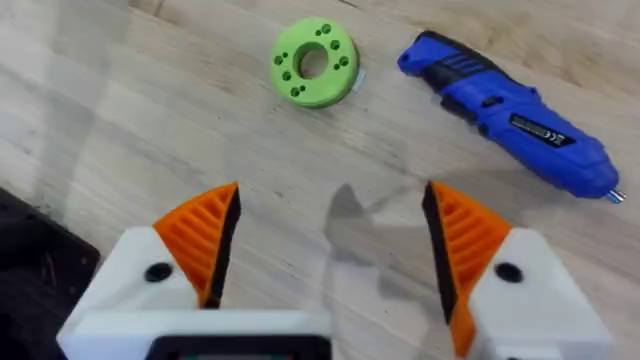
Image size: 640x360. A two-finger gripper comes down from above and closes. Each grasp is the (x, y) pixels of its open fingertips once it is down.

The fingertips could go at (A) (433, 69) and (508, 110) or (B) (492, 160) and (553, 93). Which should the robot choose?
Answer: B

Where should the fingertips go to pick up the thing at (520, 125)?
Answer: [[473, 144], [533, 77]]

